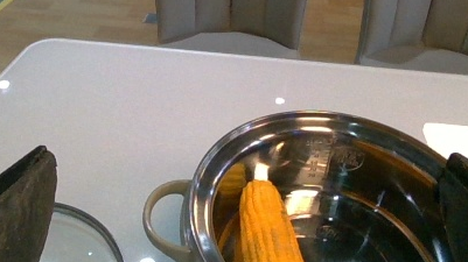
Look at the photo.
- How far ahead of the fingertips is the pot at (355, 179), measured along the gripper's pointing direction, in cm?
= 25.8
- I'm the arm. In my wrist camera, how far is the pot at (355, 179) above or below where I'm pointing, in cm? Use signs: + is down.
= 25.0
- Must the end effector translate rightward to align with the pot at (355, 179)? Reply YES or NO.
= YES
